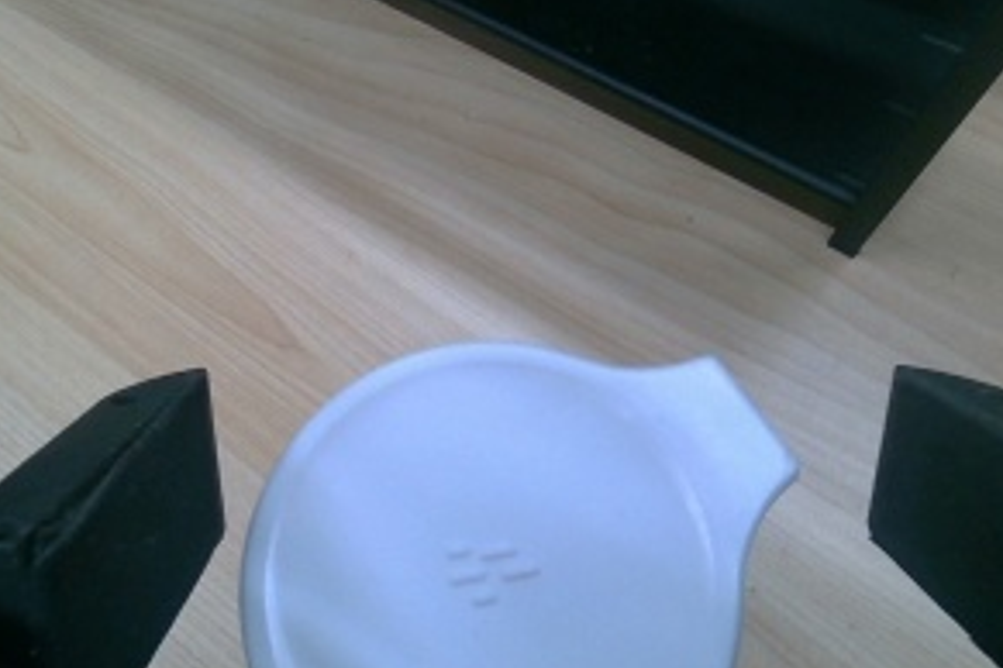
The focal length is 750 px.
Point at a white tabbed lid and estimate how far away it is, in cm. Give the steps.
Location: (494, 556)
Edges: (246, 552), (742, 552)
Size in pixels = 742 - 246 = 496 px
True size ≈ 5.9 cm
Distance = focal length * true size / size in pixels = 750 * 5.9 / 496 = 8.9 cm
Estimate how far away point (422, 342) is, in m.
0.246
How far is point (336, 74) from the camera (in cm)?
29.8
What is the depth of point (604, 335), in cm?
24.5
